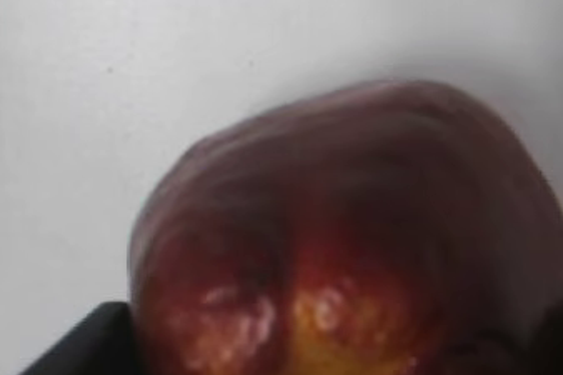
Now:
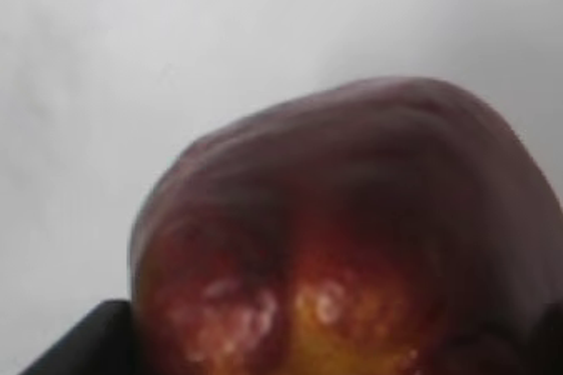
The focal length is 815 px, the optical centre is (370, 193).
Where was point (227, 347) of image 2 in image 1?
moved
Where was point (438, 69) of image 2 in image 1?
[446, 33]
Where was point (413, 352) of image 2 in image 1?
moved
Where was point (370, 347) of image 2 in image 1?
moved
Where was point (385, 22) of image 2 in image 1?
out of view
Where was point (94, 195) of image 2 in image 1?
out of view
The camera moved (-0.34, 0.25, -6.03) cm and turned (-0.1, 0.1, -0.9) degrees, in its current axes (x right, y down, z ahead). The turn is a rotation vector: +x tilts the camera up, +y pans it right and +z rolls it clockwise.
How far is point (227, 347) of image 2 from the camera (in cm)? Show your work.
Match in image 1: it moved, so can't triangulate
Depth ≈ 9.4 cm
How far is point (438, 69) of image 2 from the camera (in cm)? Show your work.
Match in image 1: (446, 33)
Lens distortion: small
Corrected for the turn = (446, 33) rotated by (0.1, -0.1, 0.9) degrees = (447, 33)
Shift in y = 33 − 69 = -36 px
Pixels from centre = 33 − 193 = -160 px
Depth = (focal length × move down − pixels from centre × move ahead) / shift = (815 × 0.25 − (-160) × (-6.03)) / (-36) = (203.75 − 964.8) / (-36) = -761.05 / (-36) = 21.1 cm
